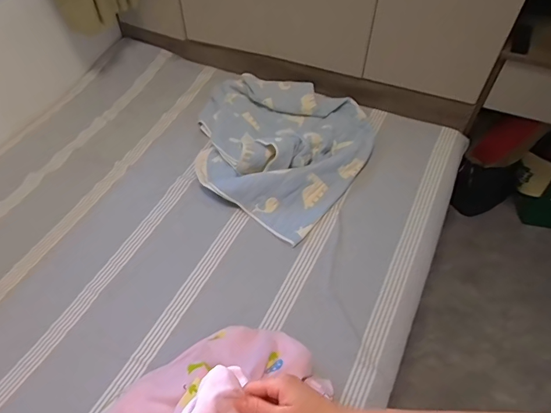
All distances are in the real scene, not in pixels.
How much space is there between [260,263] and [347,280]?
0.281 meters

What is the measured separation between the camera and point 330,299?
101.2 cm

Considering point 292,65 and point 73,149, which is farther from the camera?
point 292,65

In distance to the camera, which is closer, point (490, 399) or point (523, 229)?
point (490, 399)

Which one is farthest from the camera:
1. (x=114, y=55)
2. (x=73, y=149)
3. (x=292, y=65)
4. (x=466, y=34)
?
(x=114, y=55)

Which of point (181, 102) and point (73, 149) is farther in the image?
point (181, 102)

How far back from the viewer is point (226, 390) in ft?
1.348

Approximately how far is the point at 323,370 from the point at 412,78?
0.977 metres

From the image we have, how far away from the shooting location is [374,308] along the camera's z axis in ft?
3.445

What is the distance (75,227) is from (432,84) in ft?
4.074

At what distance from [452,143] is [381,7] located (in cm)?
46.7

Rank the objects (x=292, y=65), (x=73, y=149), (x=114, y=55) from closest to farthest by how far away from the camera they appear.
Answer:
(x=73, y=149)
(x=292, y=65)
(x=114, y=55)

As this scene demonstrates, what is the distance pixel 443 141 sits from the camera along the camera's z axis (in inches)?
51.48

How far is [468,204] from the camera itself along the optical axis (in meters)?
1.651

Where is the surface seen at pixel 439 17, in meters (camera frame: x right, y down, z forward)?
(0.432, -0.505, 1.141)

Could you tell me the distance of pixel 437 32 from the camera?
119.6cm

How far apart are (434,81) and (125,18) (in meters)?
1.199

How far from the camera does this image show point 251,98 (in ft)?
4.686

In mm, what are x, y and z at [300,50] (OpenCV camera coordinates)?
(82, -545, 1446)

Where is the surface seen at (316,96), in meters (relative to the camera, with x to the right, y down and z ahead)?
(0.135, -0.378, 1.423)

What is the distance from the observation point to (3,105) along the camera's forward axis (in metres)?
1.276

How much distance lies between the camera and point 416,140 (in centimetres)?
145.4

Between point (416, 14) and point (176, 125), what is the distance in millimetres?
799
